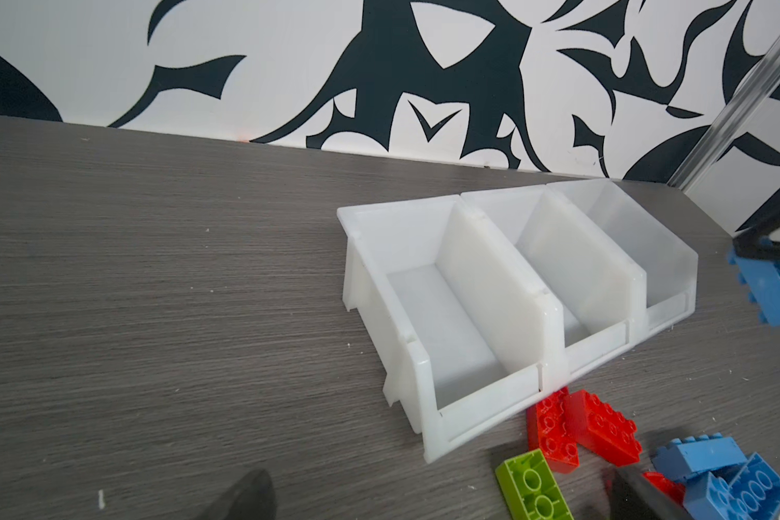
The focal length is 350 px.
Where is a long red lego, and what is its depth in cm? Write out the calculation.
Location: (599, 425)
Opposite edges: (588, 449), (614, 411)
Apparent size = sqrt((614 - 588)^2 + (449 - 411)^2) = 46 px
Physical size: about 3.7 cm
Depth = focal length * physical size / apparent size = 350 * 3.7 / 46 = 28.2 cm
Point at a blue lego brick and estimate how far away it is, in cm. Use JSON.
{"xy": [692, 455], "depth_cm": 27.6}
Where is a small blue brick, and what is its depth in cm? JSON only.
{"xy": [754, 481], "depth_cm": 28.1}
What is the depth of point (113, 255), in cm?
29.0
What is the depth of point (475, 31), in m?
0.466
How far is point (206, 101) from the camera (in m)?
0.432
